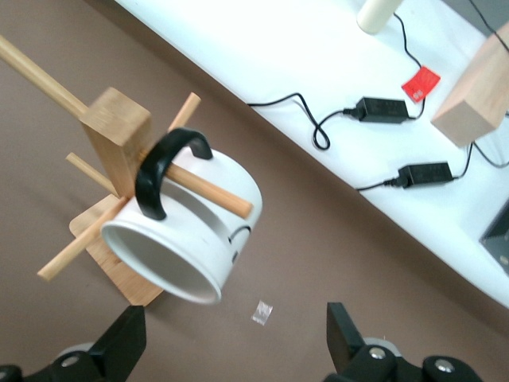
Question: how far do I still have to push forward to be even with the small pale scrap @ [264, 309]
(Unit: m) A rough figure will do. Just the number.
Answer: 0.30

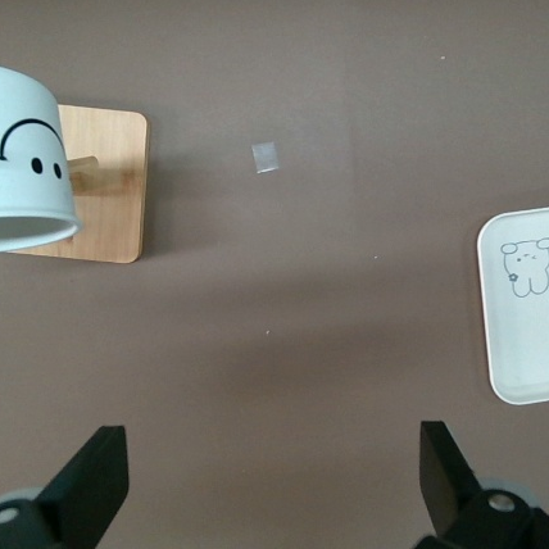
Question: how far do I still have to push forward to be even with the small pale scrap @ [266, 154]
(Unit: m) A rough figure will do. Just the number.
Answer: 0.38

